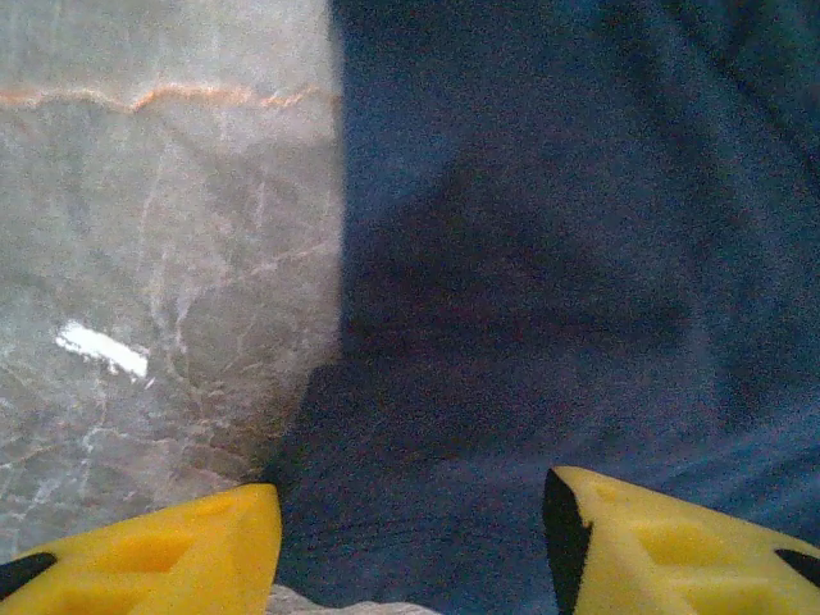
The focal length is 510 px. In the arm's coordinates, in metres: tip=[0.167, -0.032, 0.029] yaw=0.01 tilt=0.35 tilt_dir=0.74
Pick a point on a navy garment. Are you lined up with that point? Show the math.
Navy garment: at (582, 224)
Going straight down, the gripper lands at: (384, 440)
Error right in the image ≈ 0.048 m
Error up in the image ≈ 0.047 m
Image right, in the arm's axes = (cos(yaw), sin(yaw)) = (cos(0.01), sin(0.01)) = (1.000, 0.010)
Image up, in the arm's axes = (-sin(yaw), cos(yaw)) = (-0.010, 1.000)
Move = error right · image right + error up · image up = 0.048 · (1.000, 0.010) + 0.047 · (-0.010, 1.000) = (0.048, 0.047) m
New position = tip + move = (0.167, -0.032) + (0.048, 0.047) = (0.215, 0.015) m
Length of the move = √(0.048² + 0.047²) = 0.067 m
Lined up (within 0.02 m)? 0.067 ≥ 0.02, so no
